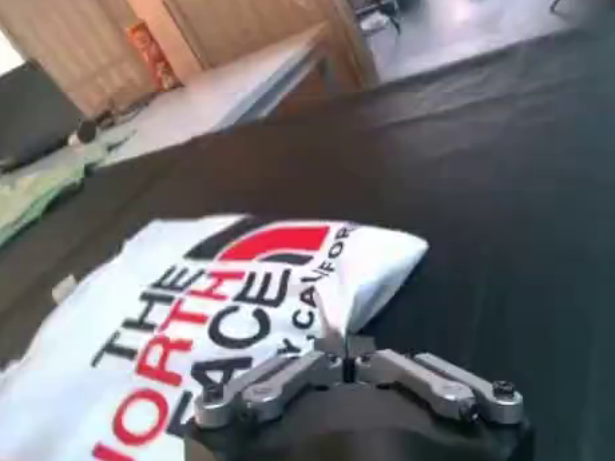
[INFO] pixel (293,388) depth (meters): 0.136
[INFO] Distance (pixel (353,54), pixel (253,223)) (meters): 0.790
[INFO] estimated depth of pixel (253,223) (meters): 0.386
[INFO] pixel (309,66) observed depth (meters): 1.045
